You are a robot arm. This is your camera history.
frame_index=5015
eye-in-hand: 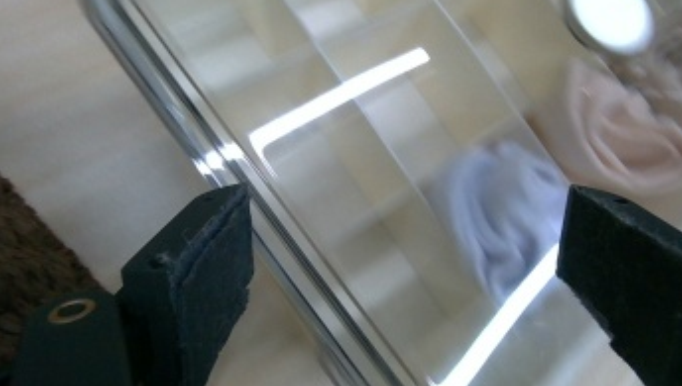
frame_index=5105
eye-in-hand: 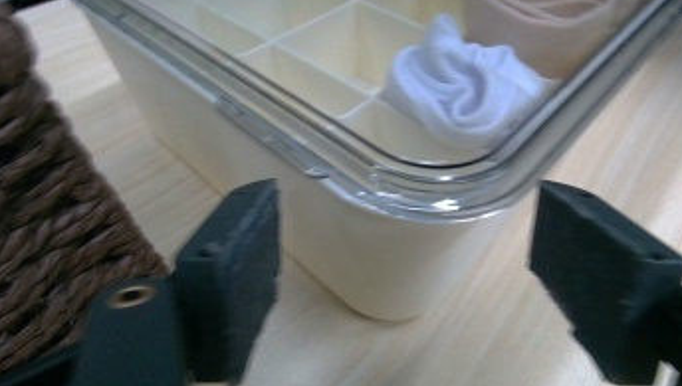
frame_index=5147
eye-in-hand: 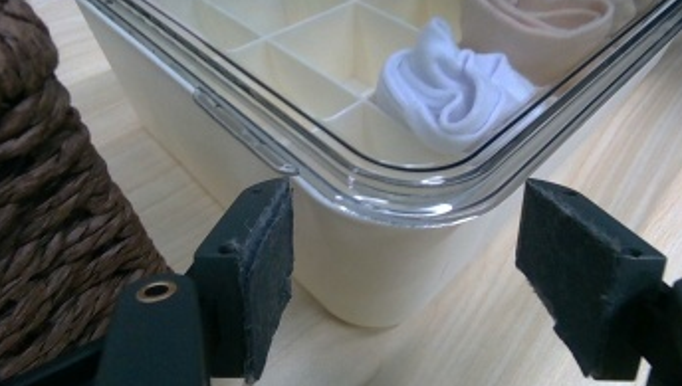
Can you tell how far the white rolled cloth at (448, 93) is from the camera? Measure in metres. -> 0.143
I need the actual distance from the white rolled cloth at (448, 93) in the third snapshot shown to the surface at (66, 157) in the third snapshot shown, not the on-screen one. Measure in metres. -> 0.111
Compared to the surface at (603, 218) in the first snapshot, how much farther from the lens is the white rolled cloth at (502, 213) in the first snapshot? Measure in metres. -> 0.052
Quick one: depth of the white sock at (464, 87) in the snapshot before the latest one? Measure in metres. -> 0.140
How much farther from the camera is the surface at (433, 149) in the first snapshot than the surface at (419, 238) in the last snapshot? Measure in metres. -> 0.097
